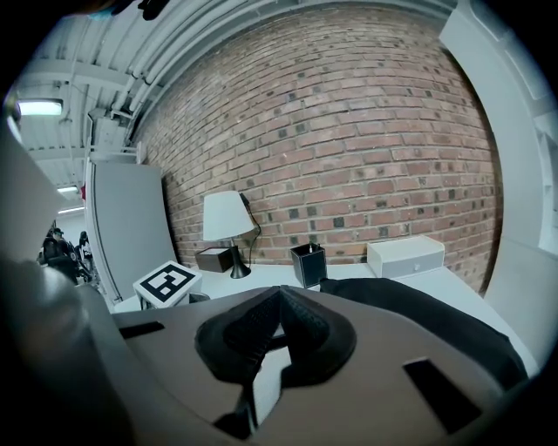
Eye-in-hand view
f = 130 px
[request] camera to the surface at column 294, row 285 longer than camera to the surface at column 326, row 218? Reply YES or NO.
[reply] NO
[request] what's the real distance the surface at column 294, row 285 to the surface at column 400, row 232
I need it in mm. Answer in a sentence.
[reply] The 3D distance between the surface at column 294, row 285 and the surface at column 400, row 232 comes to 473 millimetres.
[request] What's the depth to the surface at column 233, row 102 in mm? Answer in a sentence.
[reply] Along the camera's viewing axis, the surface at column 233, row 102 is 568 millimetres out.
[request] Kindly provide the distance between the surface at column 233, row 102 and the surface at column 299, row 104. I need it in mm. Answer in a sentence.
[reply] Taking depth into account, the surface at column 233, row 102 and the surface at column 299, row 104 are 396 millimetres apart.
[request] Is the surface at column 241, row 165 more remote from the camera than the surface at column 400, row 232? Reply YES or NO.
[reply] YES
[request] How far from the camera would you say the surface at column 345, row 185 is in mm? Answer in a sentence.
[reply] Measured from the camera, the surface at column 345, row 185 is 473 millimetres away.
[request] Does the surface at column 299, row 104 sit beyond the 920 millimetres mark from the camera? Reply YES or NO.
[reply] NO
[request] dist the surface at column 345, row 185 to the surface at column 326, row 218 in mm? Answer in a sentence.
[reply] The 3D distance between the surface at column 345, row 185 and the surface at column 326, row 218 comes to 149 millimetres.
